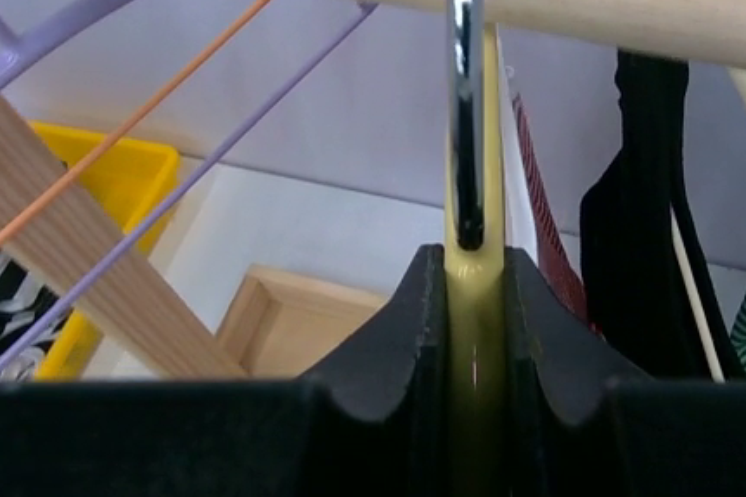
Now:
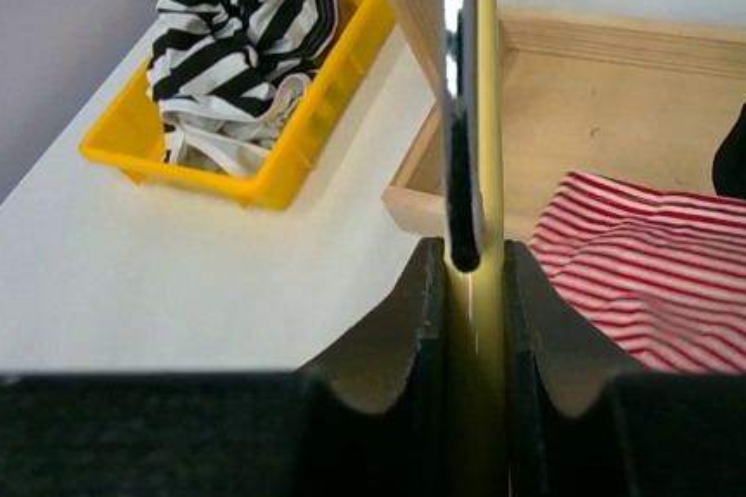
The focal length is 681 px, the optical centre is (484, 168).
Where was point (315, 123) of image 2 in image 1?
hidden
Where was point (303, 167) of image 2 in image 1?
hidden
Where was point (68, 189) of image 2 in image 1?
out of view
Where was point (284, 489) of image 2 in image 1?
on the gripper
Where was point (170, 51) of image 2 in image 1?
out of view
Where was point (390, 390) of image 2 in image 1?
on the gripper
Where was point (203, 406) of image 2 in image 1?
on the gripper
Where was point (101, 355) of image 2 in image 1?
out of view
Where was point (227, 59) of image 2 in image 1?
out of view
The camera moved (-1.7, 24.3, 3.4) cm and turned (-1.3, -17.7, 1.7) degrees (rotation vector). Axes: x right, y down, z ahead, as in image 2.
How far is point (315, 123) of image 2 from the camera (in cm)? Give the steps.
Same point in image 1: hidden, so can't triangulate
Estimated depth ~ 66.0 cm
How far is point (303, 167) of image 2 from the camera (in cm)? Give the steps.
Same point in image 1: hidden, so can't triangulate
Estimated depth ~ 65.6 cm
